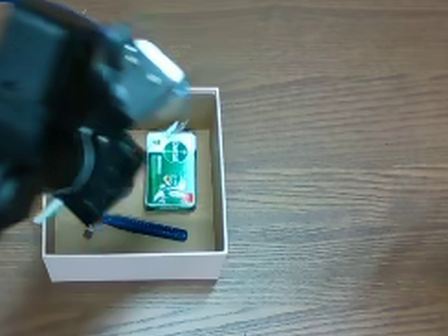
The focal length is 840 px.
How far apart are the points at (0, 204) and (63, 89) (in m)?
0.10
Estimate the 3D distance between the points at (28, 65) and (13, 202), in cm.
8.3
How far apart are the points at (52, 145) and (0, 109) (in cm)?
5.5
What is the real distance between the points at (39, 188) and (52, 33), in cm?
8.9
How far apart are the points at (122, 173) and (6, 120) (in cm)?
13.0
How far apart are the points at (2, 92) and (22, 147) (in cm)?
5.1
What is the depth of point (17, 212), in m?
0.47
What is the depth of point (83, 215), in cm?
61.2
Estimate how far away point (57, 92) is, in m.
0.50
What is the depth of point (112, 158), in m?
0.60
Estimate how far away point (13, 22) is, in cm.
47.9
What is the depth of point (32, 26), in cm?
47.7
